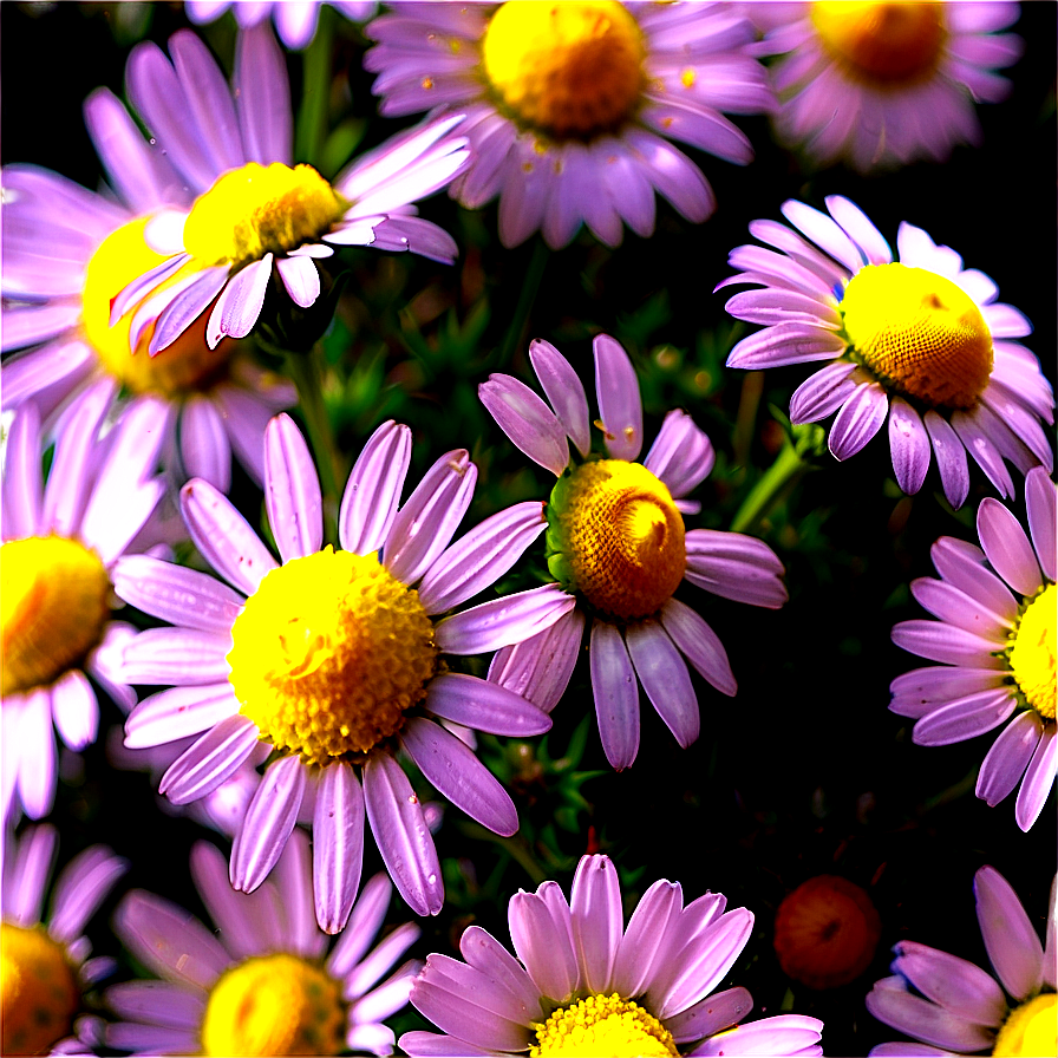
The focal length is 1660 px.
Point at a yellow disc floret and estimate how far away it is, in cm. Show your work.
Location: (330, 654)
Endpoints: (273, 742), (386, 569)
Apparent size = √((386 − 273)² + (742 − 569)²) = 207 px
Physical size ≈ 1.2 cm
Depth = focal length × physical size ÷ apparent size = 1660 × 1.2 ÷ 207 = 9.6 cm
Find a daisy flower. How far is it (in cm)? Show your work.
Location: (331, 664)
Endpoints: (295, 426), (327, 929)
Apparent size = √((327 − 295)² + (929 − 426)²) = 504 px
Physical size ≈ 3.0 cm
Depth = focal length × physical size ÷ apparent size = 1660 × 3.0 ÷ 504 = 9.9 cm
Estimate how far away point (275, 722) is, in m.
0.10
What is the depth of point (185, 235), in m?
0.11
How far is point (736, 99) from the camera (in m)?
0.12
